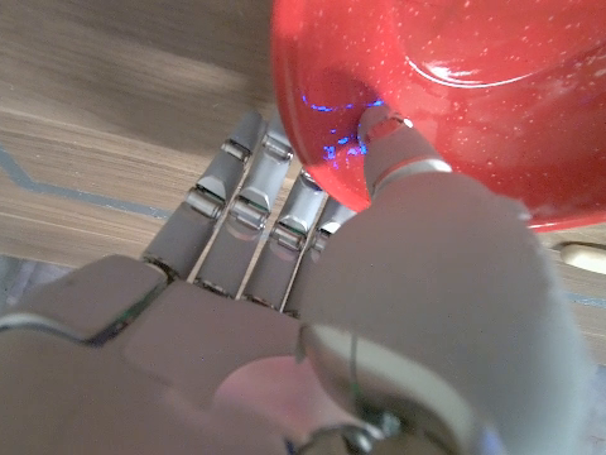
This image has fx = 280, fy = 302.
Operator: So how far away from us is the surface at (x=150, y=95) in this picture, in centimeters? Leave out the unit.
Robot: 15.0
Operator: So how far away from us is the surface at (x=163, y=80) in this picture, in centimeters? Leave out the unit.
Robot: 14.2
Operator: So how far away from us is the surface at (x=110, y=148) in this picture, in centimeters? Leave out the unit.
Robot: 18.6
Operator: So how far away from us is the surface at (x=0, y=277) in this picture, in centimeters? Leave out the unit.
Robot: 46.3
Operator: So how far away from us is the surface at (x=35, y=225) in this picture, in centimeters? Leave out the unit.
Robot: 29.8
Operator: So how far away from us is the surface at (x=37, y=278) in this picture, in centimeters? Leave out the unit.
Robot: 41.3
